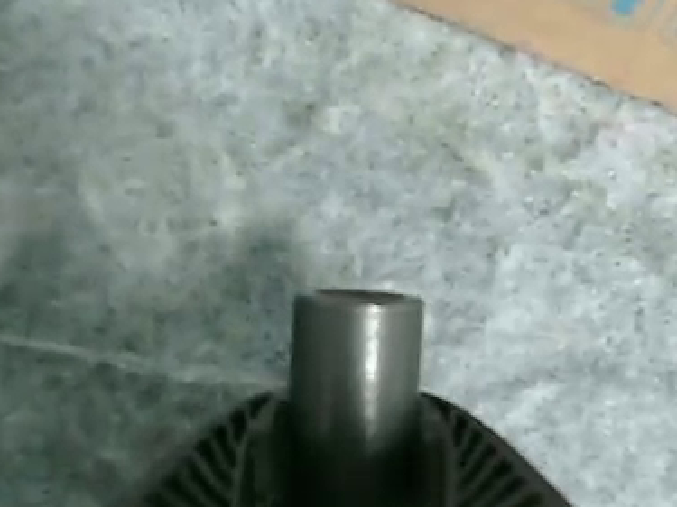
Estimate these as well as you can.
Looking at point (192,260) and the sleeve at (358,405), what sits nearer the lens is the sleeve at (358,405).
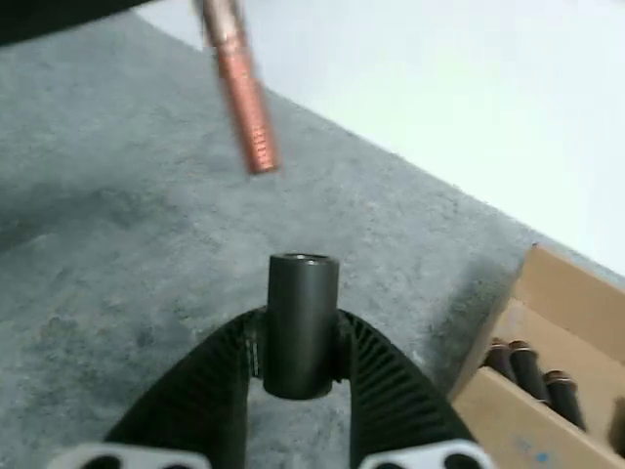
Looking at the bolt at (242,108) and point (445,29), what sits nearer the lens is the bolt at (242,108).
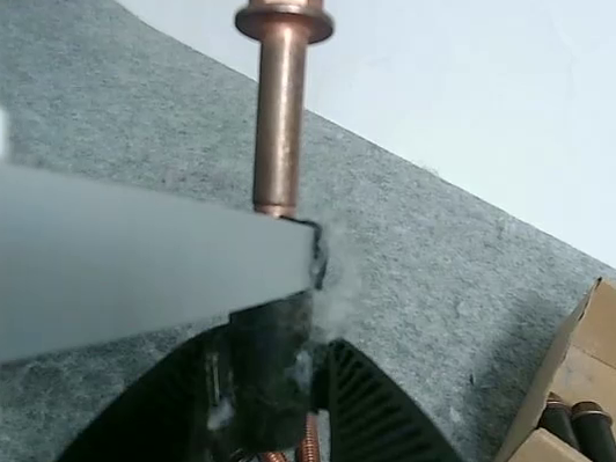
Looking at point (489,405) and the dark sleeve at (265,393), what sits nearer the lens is the dark sleeve at (265,393).
